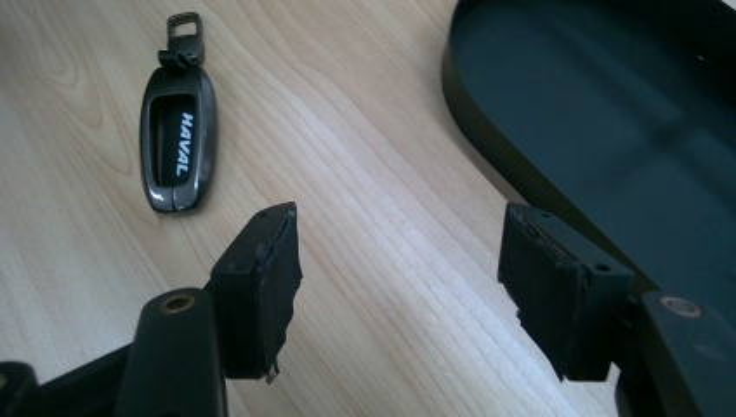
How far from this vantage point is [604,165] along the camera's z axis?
0.699 ft

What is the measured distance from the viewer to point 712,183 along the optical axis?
208mm

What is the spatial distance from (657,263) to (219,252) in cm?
22.9

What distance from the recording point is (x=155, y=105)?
8.26 inches

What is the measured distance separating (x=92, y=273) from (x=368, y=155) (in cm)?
16.0

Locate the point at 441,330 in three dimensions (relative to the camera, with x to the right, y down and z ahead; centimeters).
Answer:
(3.7, 6.1, 18.6)

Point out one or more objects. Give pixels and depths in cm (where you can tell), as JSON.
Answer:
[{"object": "key fob", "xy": [177, 152], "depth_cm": 20.3}, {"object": "tray", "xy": [486, 113]}]

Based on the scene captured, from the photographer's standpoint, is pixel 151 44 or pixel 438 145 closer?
pixel 438 145

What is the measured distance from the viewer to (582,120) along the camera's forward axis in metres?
0.222

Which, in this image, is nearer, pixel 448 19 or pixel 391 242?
pixel 391 242

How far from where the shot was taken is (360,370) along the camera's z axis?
18.1 centimetres

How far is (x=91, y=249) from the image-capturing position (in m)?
0.201

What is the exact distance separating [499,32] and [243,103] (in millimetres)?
169

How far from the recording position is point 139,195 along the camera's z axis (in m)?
0.210

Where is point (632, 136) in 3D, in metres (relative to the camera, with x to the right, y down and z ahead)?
(0.155, -0.042, 0.219)

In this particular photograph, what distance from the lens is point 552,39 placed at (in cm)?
24.2

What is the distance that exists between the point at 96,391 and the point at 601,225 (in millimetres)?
222
